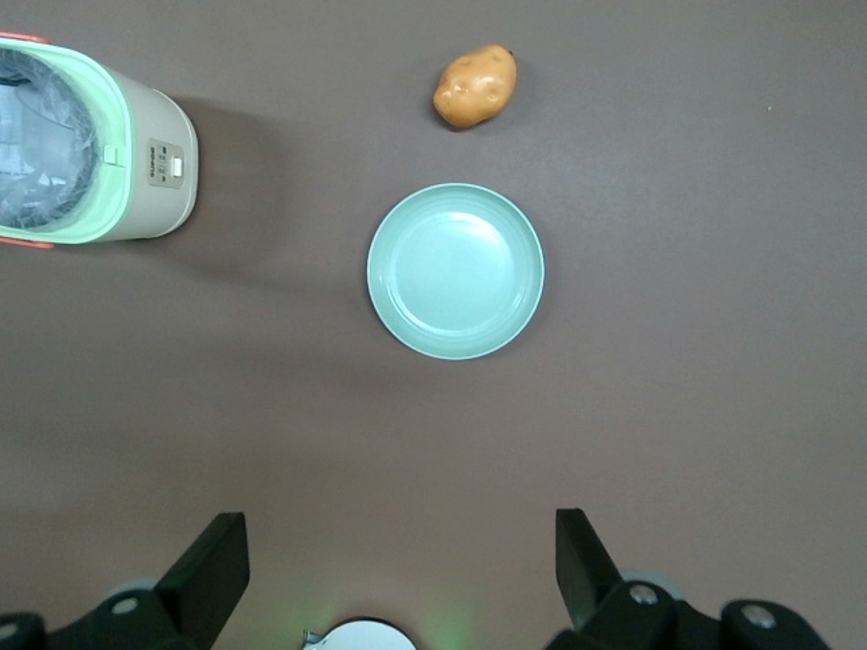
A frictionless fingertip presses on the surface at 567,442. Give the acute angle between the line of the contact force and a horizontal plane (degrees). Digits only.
90

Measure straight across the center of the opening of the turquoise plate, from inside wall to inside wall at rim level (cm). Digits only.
18

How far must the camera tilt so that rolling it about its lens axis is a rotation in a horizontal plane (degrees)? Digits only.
11

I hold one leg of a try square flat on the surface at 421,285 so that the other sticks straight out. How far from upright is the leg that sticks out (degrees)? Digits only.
1

